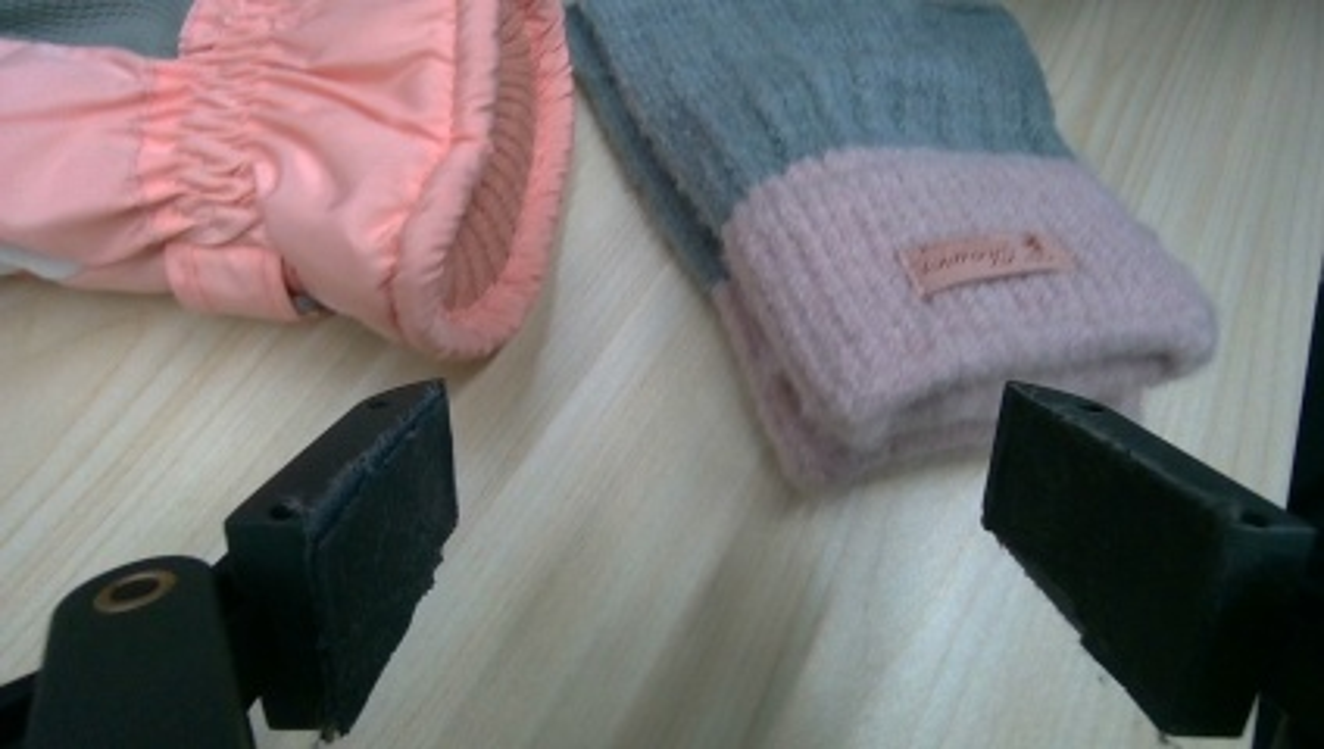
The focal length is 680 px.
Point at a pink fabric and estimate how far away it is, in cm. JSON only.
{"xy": [879, 363], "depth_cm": 11.1}
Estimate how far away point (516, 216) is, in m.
0.148
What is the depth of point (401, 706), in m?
0.120
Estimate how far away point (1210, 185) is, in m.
0.184
